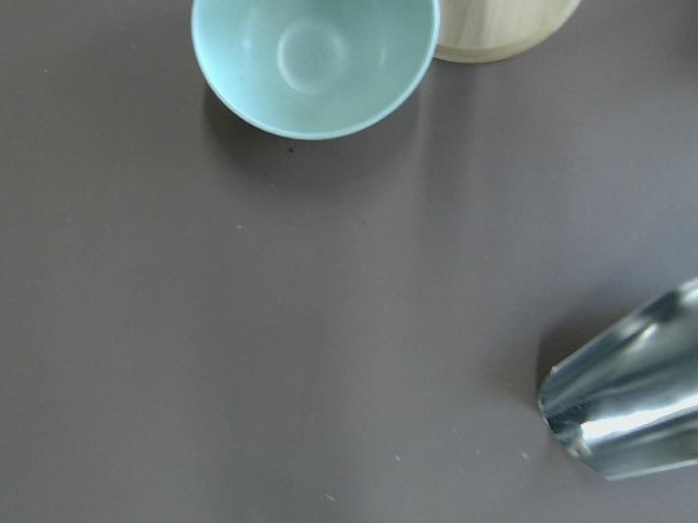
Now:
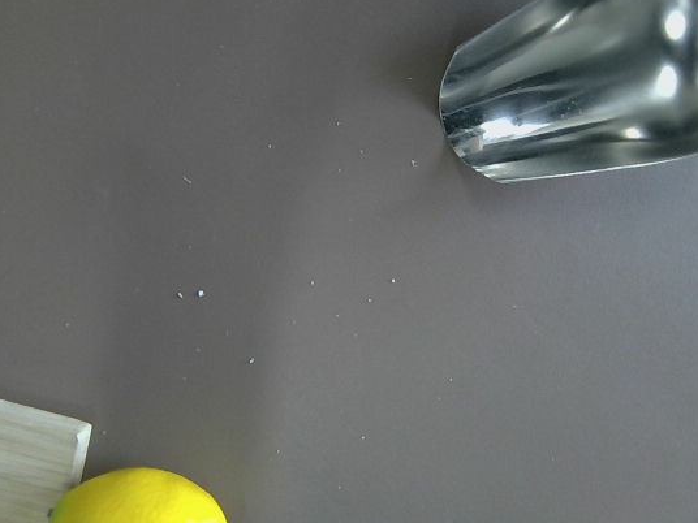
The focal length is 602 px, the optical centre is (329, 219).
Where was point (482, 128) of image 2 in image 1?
[586, 427]
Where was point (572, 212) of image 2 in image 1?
[675, 486]
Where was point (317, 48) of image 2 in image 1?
[427, 367]
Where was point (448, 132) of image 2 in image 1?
[555, 430]
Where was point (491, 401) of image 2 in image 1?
out of view
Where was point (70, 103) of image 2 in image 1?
[219, 439]
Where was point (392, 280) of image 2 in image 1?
out of view
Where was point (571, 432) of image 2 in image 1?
out of view
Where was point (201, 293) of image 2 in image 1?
out of view
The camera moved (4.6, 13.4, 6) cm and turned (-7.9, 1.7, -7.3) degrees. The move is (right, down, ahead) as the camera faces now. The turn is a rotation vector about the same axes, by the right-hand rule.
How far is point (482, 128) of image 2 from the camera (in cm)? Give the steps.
Same point in image 1: (586, 427)
Lens distortion: small
Without the rotation = (586, 427) rotated by (7.9, -1.7, 7.3) degrees = (534, 364)
Shift in y = 364 - 128 = 236 px
Pixels from centre = 364 - 219 = 145 px
Depth = (focal length × move down - pixels from centre × move ahead) / shift = (602 × 13.4 - 145 × 6) / 236 = (8066.8 - 870) / 236 = 7196.8 / 236 = 30.5 cm
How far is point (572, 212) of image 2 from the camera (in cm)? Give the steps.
Same point in image 1: (675, 486)
Lens distortion: small
Without the rotation = (675, 486) rotated by (7.9, -1.7, 7.3) degrees = (605, 426)
Shift in y = 426 - 212 = 214 px
Pixels from centre = 426 - 219 = 207 px
Depth = (focal length × move down - pixels from centre × move ahead) / shift = (602 × 13.4 - 207 × 6) / 214 = (8066.8 - 1242) / 214 = 6824.8 / 214 = 31.9 cm
